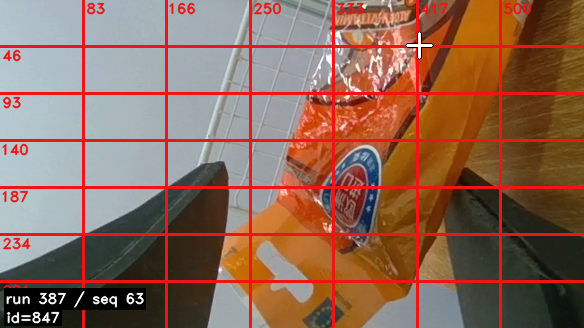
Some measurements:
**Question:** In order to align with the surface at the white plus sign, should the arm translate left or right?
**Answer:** Pretty sure it's right.

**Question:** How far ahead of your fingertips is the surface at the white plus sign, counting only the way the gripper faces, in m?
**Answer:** Estimated 0.014 metres.

